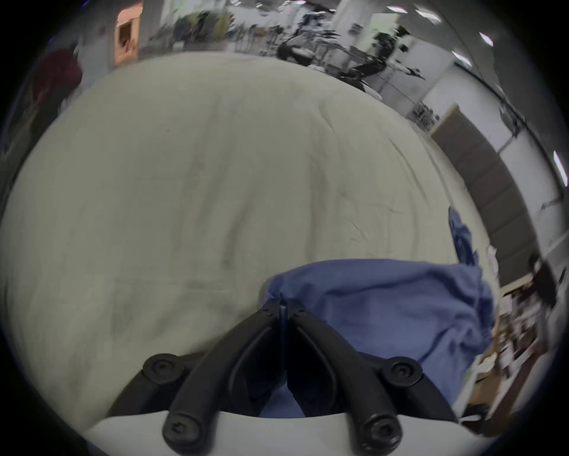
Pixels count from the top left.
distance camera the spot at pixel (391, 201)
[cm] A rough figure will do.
19 cm

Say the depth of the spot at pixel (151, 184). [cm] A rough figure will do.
11 cm

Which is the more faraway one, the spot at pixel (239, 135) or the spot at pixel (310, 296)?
the spot at pixel (239, 135)

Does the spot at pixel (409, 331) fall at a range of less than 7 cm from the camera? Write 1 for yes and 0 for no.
0

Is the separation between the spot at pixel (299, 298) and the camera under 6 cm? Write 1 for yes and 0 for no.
0

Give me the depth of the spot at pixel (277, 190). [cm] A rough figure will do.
14 cm

